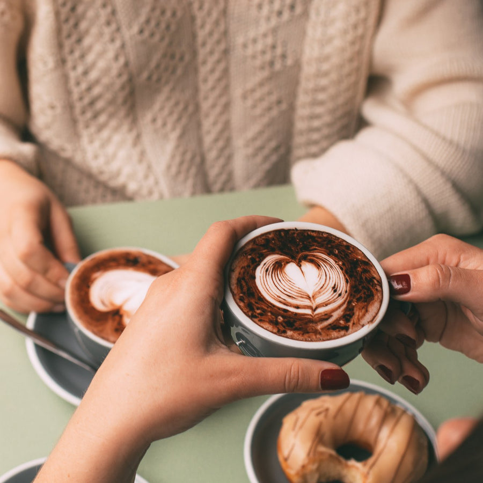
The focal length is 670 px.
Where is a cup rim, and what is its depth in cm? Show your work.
Location: (295, 342)
Edges: (226, 274), (387, 308)
Size in the image = √((387 − 226)² + (308 − 274)²) = 165 px
True size ≈ 9.0 cm
Depth = focal length × true size / size in the image = 670 × 9.0 / 165 = 36.5 cm
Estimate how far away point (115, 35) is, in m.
0.665
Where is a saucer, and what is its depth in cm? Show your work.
Location: (55, 364)
Edges: (39, 313), (77, 404)
Size in the image = √((77 − 39)² + (404 − 313)²) = 99 px
True size ≈ 7.5 cm
Depth = focal length × true size / size in the image = 670 × 7.5 / 99 = 50.8 cm
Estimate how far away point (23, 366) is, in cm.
51.1
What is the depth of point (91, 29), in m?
0.661
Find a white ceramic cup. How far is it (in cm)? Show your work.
Location: (287, 345)
Edges: (224, 316), (385, 310)
Size in the image = √((385 − 224)² + (316 − 310)²) = 161 px
True size ≈ 8.8 cm
Depth = focal length × true size / size in the image = 670 × 8.8 / 161 = 36.6 cm
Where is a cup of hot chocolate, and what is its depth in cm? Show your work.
Location: (304, 292)
Edges: (225, 286), (387, 300)
Size in the image = √((387 − 225)² + (300 − 286)²) = 163 px
True size ≈ 9.4 cm
Depth = focal length × true size / size in the image = 670 × 9.4 / 163 = 38.6 cm
